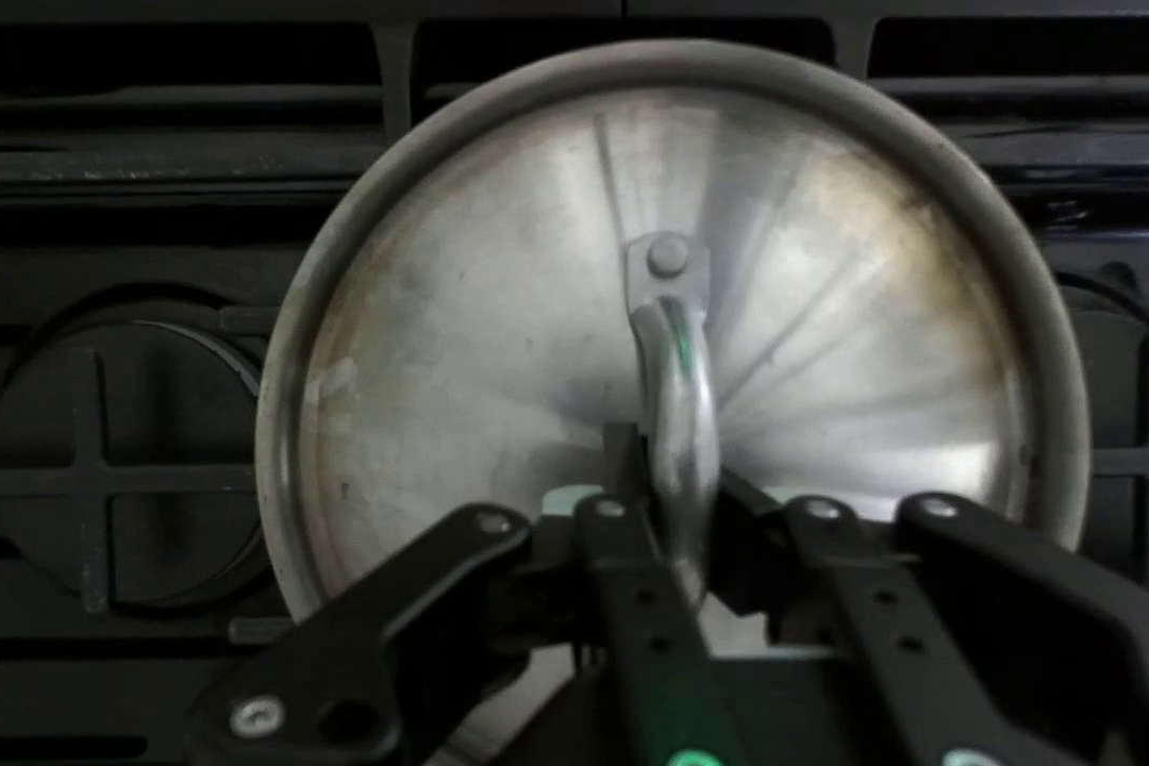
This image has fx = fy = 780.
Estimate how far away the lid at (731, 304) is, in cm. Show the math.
Actual size: about 17.7 cm
Endpoints: (271, 345), (1048, 276)
Size in the image = sqrt((1048 - 271)^2 + (345 - 276)^2) = 780 px
Depth = focal length * actual size / size in the image = 780 * 17.7 / 780 = 17.7 cm
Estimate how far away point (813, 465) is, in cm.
17.7
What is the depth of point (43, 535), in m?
0.272
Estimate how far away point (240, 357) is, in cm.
29.2
